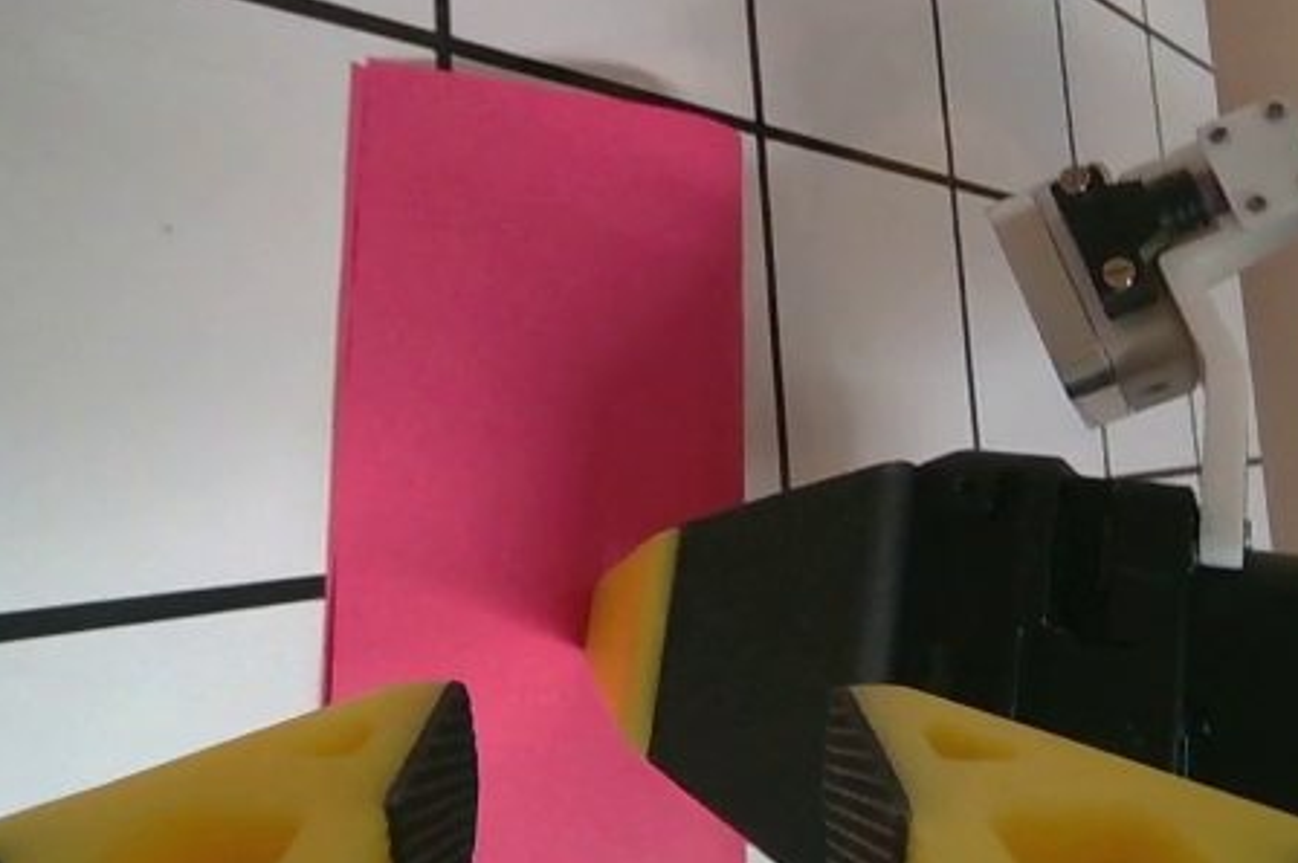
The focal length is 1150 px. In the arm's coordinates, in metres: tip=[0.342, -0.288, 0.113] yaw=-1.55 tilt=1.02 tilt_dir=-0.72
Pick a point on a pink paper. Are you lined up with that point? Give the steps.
Pink paper: pixel (540, 348)
Where the gripper would land if lowered vertically: (107, 667)
Offset right in the picture ~ 0.075 m
Offset up in the picture ~ 0.055 m
Picture right, in the arm's axes = (cos(yaw), sin(yaw)) = (cos(-1.55), sin(-1.55)) = (0.021, -1.000)
Picture up, in the arm's axes = (-sin(yaw), cos(yaw)) = (1.000, 0.021)
Move = offset right * picture right + offset up * picture up = 0.075 * (0.021, -1.000) + 0.055 * (1.000, 0.021) = (0.057, -0.074) m
Target = tip + move = (0.342, -0.288) + (0.057, -0.074) = (0.399, -0.362) m
Length of the move = sqrt(0.057**2 + (-0.074)**2) = 0.093 m
Lined up (within 0.02 m)? 0.093 >= 0.02, so no
